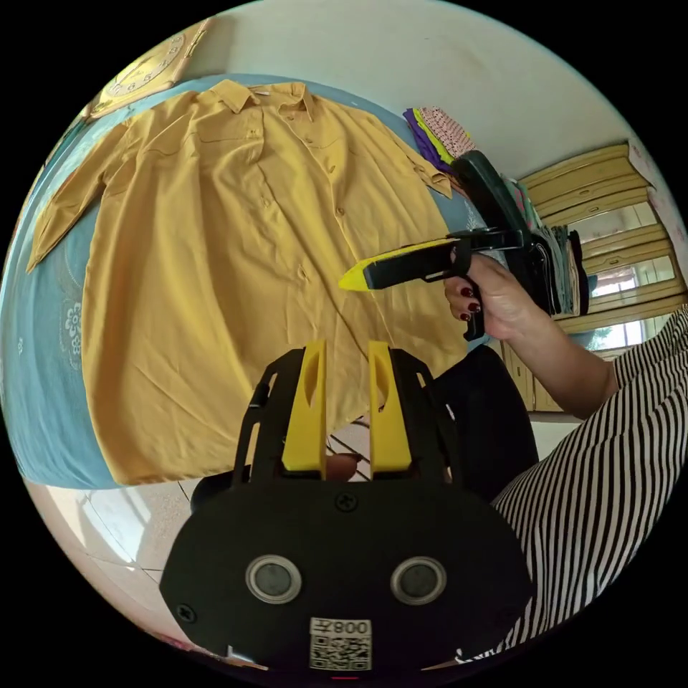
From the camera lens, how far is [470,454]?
33.6cm

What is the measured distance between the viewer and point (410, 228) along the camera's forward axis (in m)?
0.314

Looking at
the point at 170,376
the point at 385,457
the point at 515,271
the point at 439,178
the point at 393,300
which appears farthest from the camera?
the point at 515,271

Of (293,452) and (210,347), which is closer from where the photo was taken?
(293,452)

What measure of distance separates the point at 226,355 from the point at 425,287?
29.5 cm

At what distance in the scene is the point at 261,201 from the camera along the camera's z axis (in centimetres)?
18.9

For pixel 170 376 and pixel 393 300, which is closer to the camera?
pixel 170 376

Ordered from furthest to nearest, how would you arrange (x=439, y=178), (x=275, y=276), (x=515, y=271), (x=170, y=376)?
1. (x=515, y=271)
2. (x=439, y=178)
3. (x=275, y=276)
4. (x=170, y=376)

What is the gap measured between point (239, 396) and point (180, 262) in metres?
0.139

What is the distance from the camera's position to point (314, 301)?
21.2cm

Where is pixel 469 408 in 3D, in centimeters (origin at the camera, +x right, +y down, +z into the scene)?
(27.4, 13.2, 38.6)

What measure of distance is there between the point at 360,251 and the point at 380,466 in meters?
0.258

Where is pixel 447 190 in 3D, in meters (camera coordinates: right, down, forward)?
(0.300, -0.466, 0.436)

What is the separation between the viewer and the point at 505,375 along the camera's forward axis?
0.377 m

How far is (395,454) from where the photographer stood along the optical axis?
64 mm

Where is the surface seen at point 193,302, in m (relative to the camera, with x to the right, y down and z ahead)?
(-0.138, -0.042, 0.149)

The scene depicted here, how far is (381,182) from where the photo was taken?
0.303 meters

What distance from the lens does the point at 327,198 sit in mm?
241

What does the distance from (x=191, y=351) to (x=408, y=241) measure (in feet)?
1.136

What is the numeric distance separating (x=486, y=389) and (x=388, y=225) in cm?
38.9

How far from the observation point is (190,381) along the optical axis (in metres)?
0.144

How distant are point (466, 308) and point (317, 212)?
8.45 inches

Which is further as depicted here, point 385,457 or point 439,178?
point 439,178
